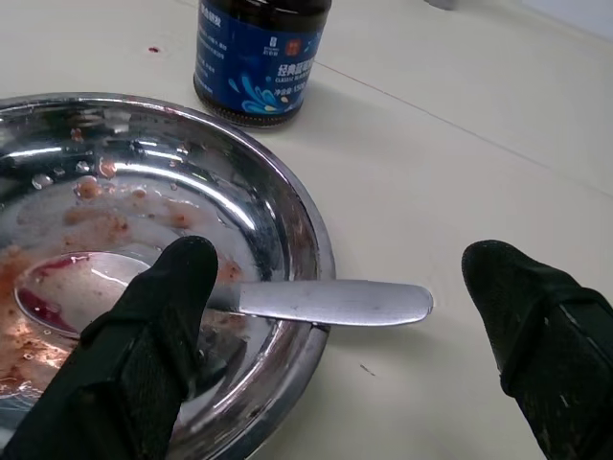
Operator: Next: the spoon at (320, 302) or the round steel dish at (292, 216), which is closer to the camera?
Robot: spoon
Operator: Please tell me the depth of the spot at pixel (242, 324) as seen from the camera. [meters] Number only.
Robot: 0.128
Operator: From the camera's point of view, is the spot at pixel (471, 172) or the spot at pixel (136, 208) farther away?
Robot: spot at pixel (471, 172)
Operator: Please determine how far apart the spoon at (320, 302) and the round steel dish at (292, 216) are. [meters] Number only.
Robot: 0.039
